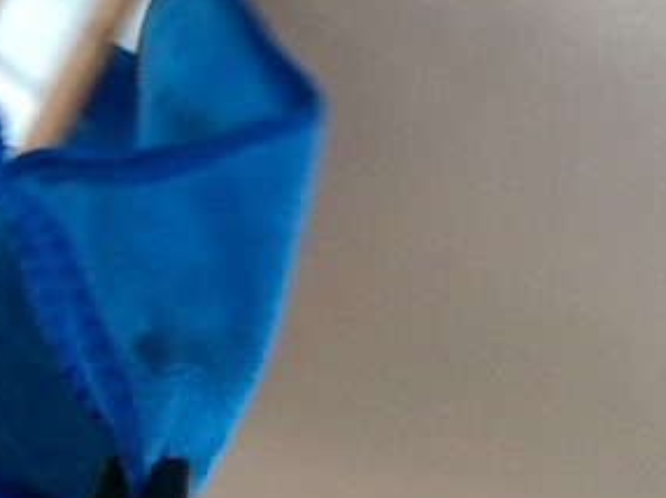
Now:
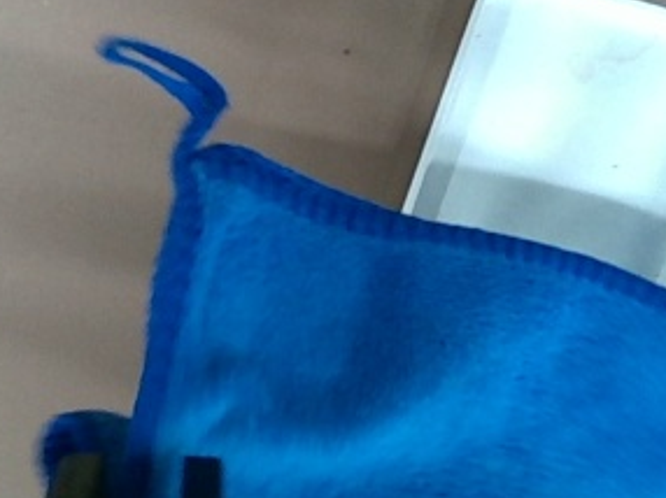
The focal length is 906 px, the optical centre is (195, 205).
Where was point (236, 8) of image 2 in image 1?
out of view
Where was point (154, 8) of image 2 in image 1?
out of view
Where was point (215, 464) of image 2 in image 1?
on the gripper
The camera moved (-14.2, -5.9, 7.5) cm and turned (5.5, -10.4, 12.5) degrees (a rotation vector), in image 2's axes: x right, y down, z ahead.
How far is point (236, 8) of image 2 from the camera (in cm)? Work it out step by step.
Match in image 1: out of view, so can't triangulate
Estimated depth: about 30.7 cm
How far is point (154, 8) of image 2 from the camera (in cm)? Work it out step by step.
Match in image 1: out of view, so can't triangulate
Estimated depth: about 30.6 cm
